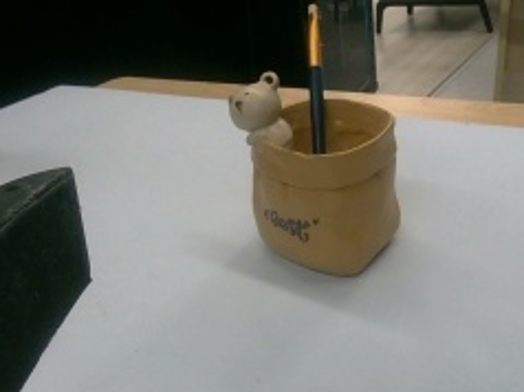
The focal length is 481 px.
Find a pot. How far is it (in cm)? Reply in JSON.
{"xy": [326, 205], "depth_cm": 24.0}
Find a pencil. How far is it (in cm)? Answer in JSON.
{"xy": [315, 73], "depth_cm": 27.7}
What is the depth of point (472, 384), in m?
0.193
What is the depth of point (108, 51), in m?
1.542
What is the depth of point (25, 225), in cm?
7.1
